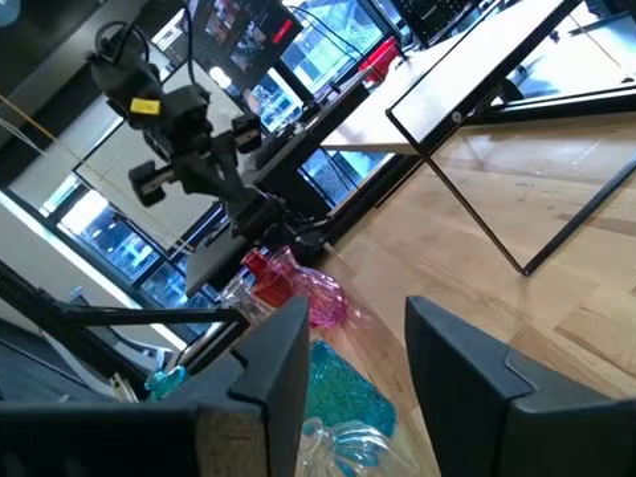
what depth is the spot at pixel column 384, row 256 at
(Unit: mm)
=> 586 millimeters
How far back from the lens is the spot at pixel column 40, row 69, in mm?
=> 3193 millimeters
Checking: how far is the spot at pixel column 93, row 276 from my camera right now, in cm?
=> 341.1 centimeters
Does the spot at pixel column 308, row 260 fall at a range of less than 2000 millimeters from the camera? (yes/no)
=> yes
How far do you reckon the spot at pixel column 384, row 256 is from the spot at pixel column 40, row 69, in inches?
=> 142.3 inches
